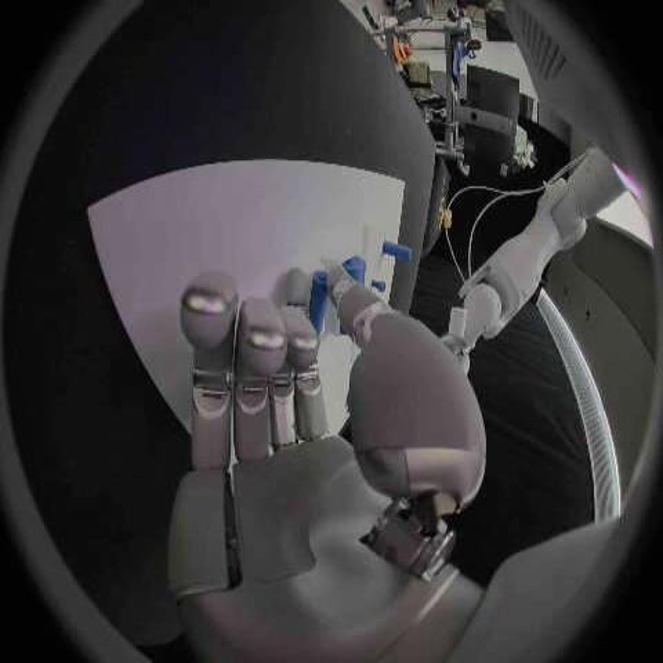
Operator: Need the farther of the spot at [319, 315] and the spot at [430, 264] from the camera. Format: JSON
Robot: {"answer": "spot at [430, 264]"}
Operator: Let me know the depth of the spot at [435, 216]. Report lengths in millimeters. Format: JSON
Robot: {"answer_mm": 1191}
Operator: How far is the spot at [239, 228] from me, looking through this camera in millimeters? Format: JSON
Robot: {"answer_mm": 93}
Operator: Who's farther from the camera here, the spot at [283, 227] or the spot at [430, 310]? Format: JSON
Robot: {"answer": "spot at [430, 310]"}
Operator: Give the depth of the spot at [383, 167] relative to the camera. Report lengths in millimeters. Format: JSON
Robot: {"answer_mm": 208}
